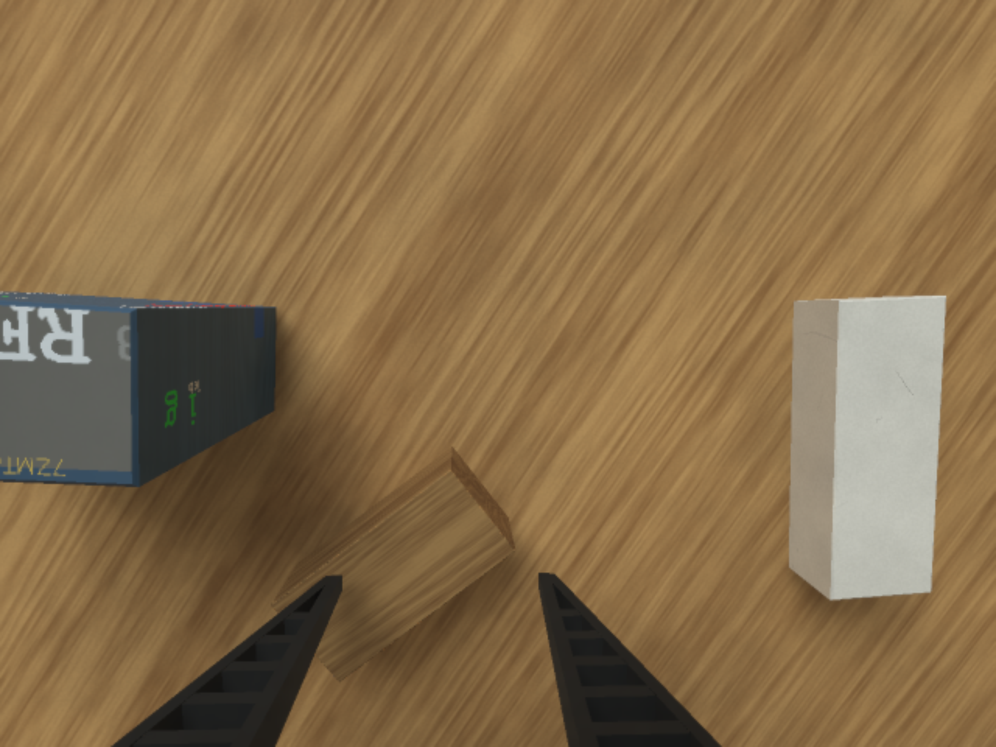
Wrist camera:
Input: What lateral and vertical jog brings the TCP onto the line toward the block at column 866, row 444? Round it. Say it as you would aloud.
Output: Right by twelve centimetres, up by three centimetres.
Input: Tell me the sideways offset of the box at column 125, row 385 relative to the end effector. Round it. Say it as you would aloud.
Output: Left by five centimetres.
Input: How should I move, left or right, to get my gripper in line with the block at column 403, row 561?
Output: Left.
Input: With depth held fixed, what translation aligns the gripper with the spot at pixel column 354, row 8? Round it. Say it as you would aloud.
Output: Left by three centimetres, up by sixteen centimetres.
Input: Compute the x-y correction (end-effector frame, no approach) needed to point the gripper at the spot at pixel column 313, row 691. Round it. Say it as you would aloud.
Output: Left by five centimetres, down by six centimetres.
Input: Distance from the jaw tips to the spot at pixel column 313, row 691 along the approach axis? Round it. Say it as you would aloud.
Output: Three centimetres.
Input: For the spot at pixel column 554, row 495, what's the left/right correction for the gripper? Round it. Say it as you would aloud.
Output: Right by four centimetres.
